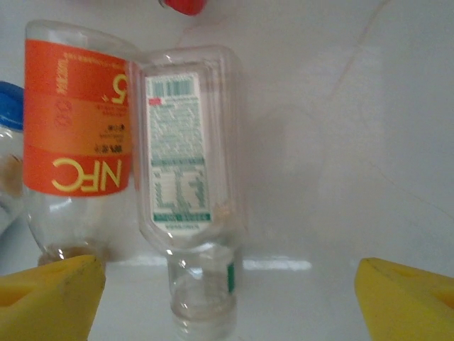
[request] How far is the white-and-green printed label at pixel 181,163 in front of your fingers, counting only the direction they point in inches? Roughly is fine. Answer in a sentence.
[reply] Along where the gripper points, the separation between its tips and the white-and-green printed label at pixel 181,163 is 2 inches.
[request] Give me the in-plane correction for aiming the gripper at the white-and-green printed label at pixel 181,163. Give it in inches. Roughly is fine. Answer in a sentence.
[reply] The end effector points straight at the white-and-green printed label at pixel 181,163 after shifting 1 inch left and 1 inch up.
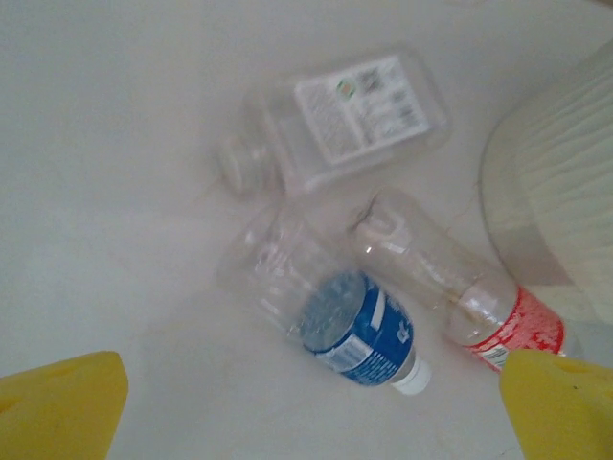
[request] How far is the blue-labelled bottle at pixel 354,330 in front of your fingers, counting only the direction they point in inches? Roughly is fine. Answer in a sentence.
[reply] Along where the gripper points, the separation between its tips and the blue-labelled bottle at pixel 354,330 is 4 inches.
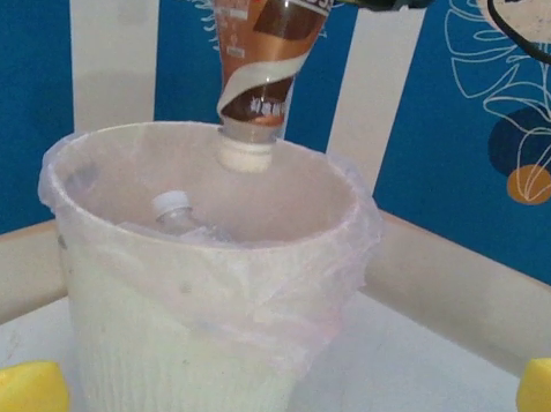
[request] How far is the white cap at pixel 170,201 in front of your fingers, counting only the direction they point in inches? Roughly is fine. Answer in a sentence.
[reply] Along where the gripper points, the separation between its tips and the white cap at pixel 170,201 is 12 inches.
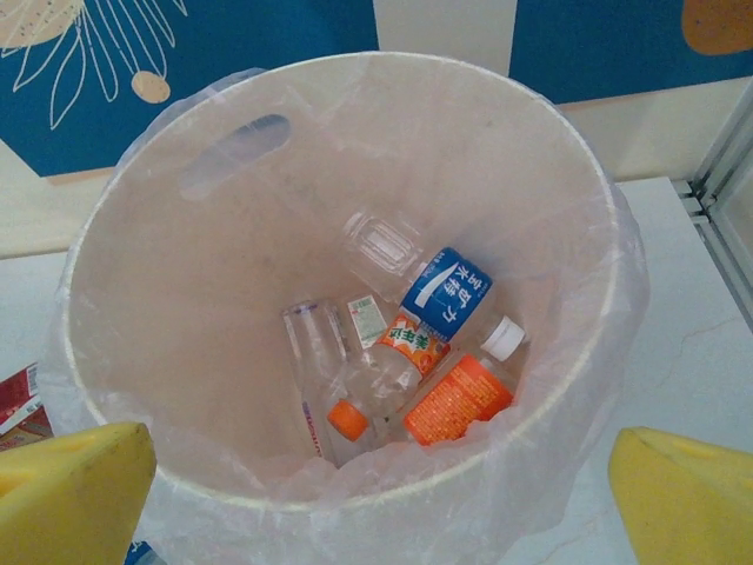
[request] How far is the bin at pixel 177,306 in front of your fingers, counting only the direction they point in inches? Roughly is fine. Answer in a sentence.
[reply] Along where the gripper points, the separation between its tips and the bin at pixel 177,306 is 7 inches.
